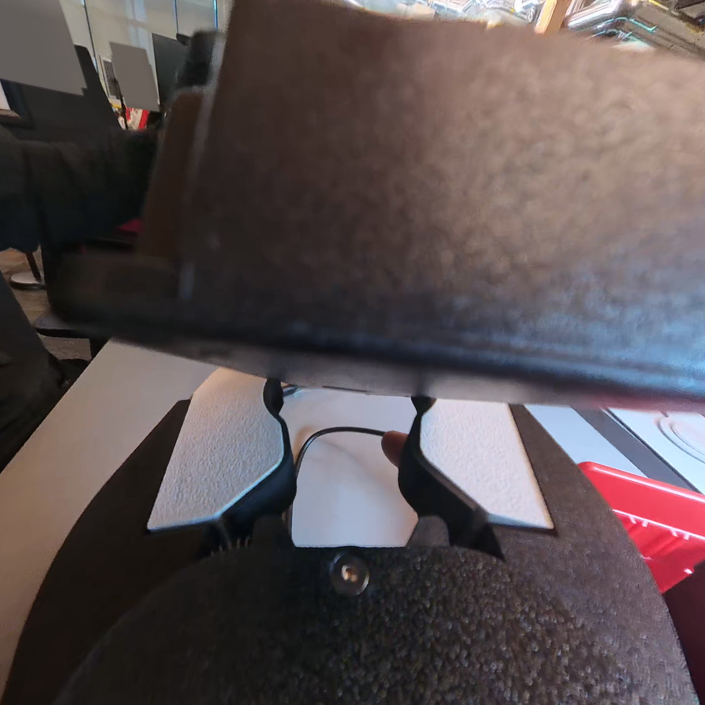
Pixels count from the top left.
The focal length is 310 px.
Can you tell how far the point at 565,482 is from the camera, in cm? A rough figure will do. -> 7
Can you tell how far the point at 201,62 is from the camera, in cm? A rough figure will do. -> 25
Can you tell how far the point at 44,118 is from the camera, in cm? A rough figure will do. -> 78
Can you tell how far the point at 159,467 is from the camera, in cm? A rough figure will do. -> 7
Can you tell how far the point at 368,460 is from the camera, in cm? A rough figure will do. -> 27
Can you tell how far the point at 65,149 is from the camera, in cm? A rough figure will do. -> 38
